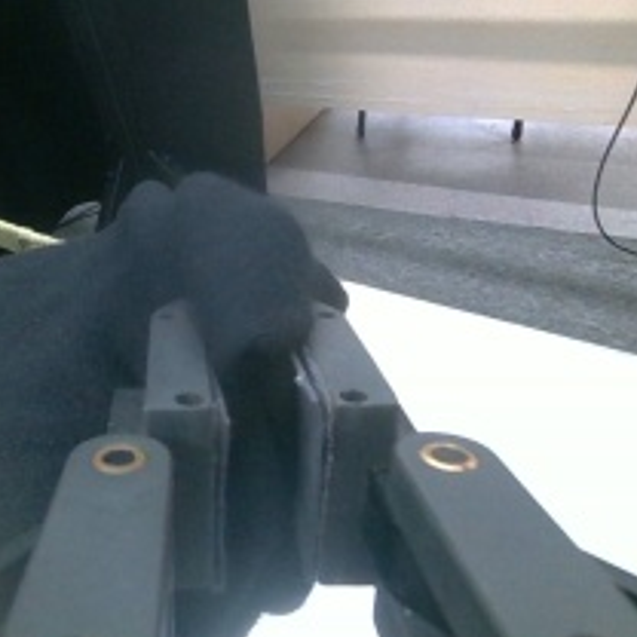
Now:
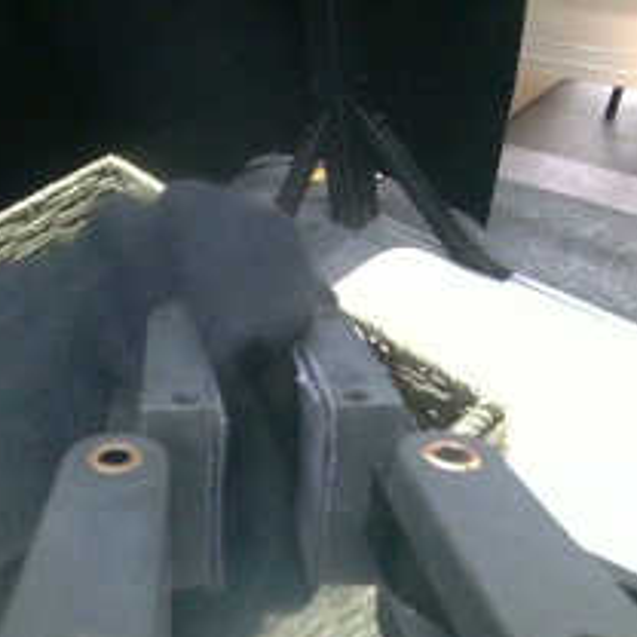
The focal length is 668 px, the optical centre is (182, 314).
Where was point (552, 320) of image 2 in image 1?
hidden
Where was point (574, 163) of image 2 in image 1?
[339, 176]
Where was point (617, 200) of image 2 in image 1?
[373, 200]
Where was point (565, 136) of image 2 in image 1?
[330, 155]
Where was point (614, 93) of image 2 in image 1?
[360, 116]
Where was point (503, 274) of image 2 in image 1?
hidden
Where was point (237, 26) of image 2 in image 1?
[28, 92]
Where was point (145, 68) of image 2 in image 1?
out of view
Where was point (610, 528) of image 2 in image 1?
hidden
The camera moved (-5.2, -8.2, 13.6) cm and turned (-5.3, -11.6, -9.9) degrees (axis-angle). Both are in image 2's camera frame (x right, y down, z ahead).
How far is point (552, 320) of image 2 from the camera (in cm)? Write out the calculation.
In image 1: hidden, so can't triangulate
Depth by eye ≈ 38.6 cm
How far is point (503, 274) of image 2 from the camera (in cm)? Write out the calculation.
In image 1: hidden, so can't triangulate
Depth by eye ≈ 130.9 cm
